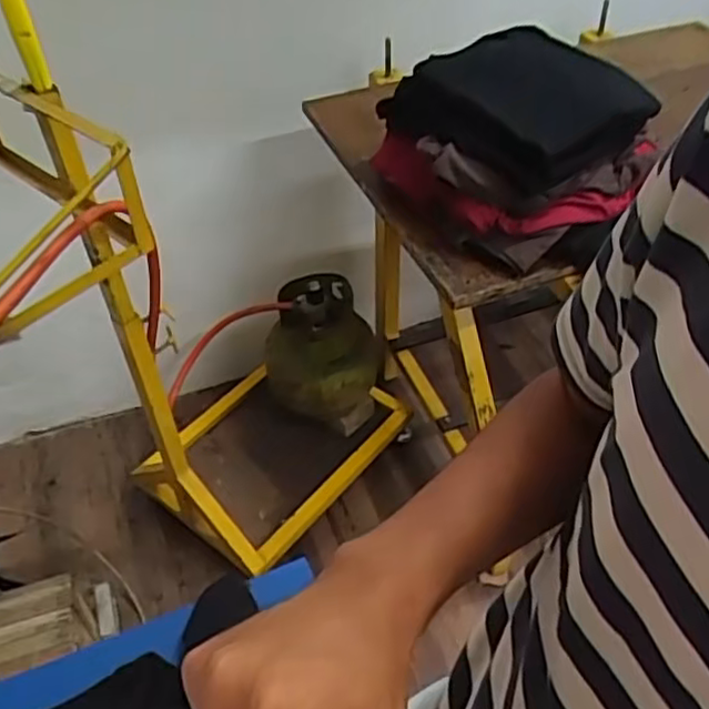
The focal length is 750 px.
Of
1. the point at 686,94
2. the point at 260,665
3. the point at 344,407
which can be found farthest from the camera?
the point at 344,407

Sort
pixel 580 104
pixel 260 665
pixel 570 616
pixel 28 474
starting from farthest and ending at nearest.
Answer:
pixel 28 474, pixel 580 104, pixel 570 616, pixel 260 665

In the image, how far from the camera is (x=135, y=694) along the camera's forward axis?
0.67 metres

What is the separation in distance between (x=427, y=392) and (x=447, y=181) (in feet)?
2.64

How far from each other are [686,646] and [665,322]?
0.396 ft

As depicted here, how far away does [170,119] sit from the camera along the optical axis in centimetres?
134.4

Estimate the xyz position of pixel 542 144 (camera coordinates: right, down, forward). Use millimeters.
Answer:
(247, -276, 978)

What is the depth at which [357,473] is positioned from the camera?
172.3 cm

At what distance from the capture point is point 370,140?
1.45 metres

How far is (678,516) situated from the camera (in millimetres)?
269

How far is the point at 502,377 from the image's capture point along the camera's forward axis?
2073mm

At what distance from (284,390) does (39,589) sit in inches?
23.77

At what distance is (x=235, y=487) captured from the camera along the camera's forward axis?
5.678 feet

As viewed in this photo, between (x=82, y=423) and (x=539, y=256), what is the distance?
1.35m

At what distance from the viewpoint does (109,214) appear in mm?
939

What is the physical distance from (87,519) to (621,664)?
162.0 cm

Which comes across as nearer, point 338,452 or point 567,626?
point 567,626

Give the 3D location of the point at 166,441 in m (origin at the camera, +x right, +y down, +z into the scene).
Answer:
(-0.366, 0.169, 1.465)

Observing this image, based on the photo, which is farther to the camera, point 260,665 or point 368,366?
point 368,366

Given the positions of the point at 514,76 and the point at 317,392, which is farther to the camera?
the point at 317,392

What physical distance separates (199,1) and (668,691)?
18.99 inches

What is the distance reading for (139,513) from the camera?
1.82 m

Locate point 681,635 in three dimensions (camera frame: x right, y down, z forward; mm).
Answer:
(120, 103, 274)
